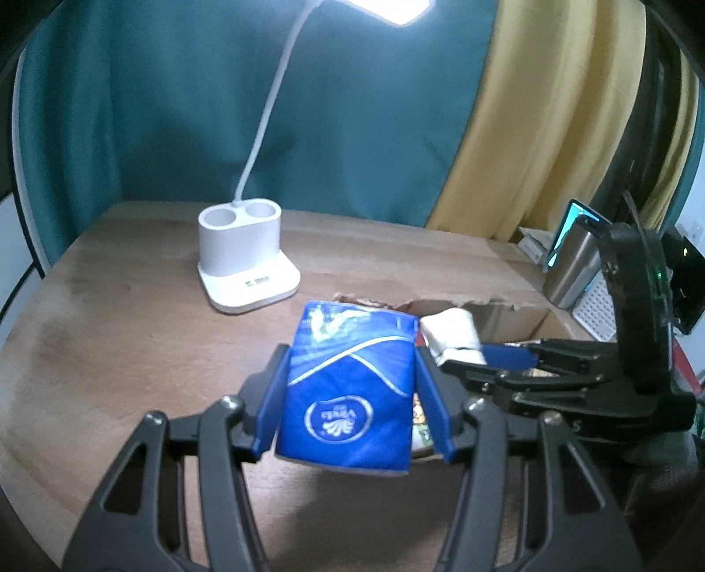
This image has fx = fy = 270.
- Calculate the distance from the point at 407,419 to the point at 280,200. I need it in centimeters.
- approximately 40.4 centimeters
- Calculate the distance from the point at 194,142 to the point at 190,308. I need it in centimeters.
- approximately 26.7 centimeters
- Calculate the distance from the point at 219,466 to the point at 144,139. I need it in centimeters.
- approximately 47.0 centimeters
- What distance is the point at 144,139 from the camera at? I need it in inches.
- approximately 11.3 inches
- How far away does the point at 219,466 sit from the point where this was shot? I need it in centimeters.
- approximately 4.9 centimeters
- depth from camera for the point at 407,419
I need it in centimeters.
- approximately 9.8 centimeters
